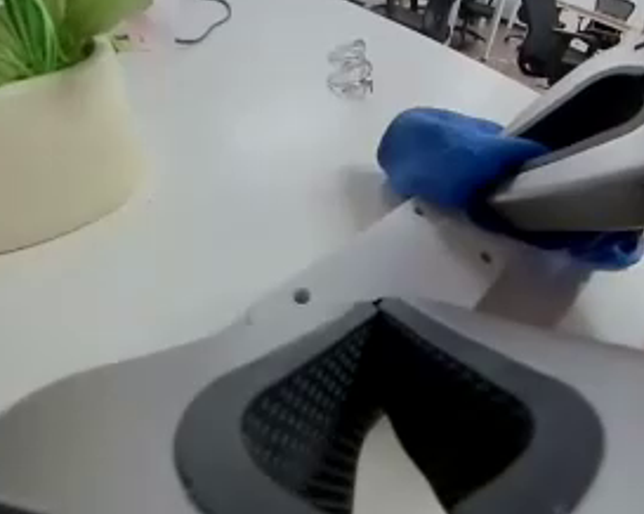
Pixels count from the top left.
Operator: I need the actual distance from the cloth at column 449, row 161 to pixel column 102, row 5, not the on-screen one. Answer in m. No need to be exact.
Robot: 0.18 metres.
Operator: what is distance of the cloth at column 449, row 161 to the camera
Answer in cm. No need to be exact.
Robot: 15 centimetres.
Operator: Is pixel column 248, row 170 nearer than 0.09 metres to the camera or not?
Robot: No.
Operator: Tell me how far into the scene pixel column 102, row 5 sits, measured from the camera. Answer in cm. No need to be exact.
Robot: 13 centimetres.
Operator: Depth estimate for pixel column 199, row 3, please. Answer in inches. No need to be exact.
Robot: 18 inches.
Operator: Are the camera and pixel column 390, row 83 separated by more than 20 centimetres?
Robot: Yes.
